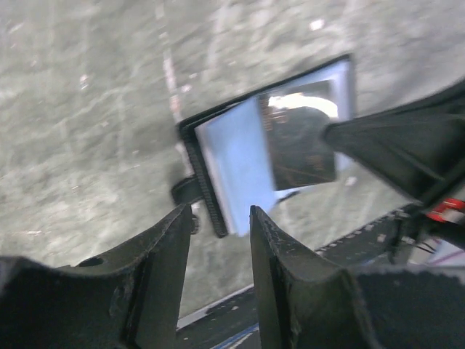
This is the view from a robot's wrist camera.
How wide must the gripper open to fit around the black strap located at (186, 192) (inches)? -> about 0.8in
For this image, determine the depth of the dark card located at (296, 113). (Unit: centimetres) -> about 21.8cm
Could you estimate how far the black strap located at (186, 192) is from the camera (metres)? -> about 0.207m
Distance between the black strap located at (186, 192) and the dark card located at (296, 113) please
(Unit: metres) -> about 0.102m
